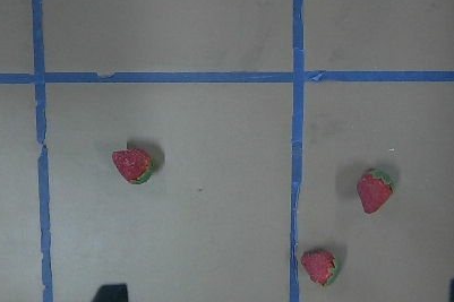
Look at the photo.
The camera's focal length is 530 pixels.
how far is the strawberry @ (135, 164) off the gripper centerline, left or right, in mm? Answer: 116 left
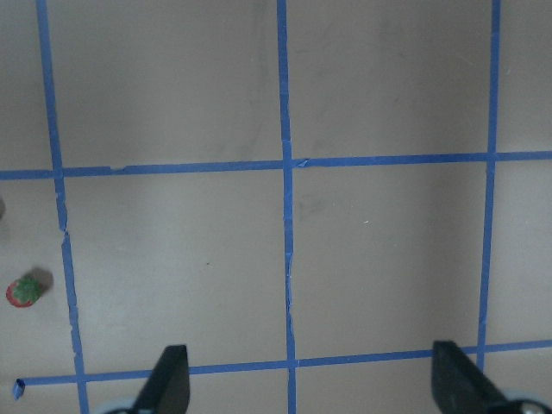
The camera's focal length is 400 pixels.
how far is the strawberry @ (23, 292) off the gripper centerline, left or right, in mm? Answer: 275 left
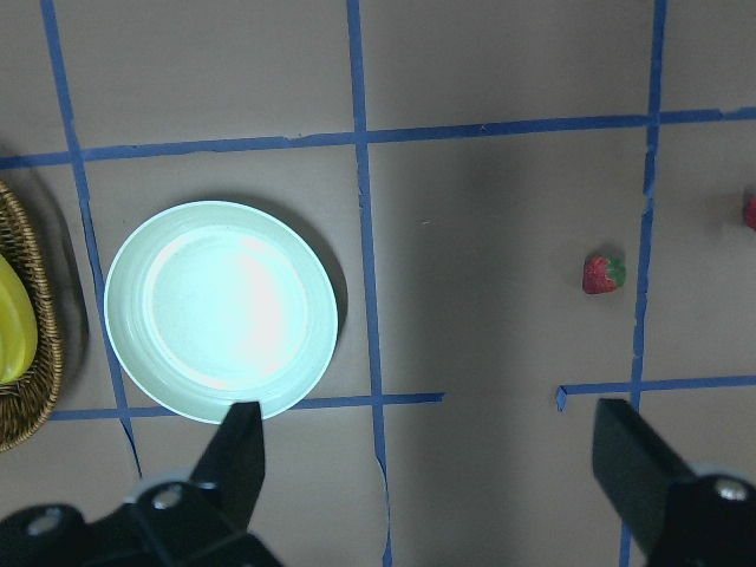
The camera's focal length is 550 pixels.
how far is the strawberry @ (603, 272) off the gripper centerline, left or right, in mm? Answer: 158 right
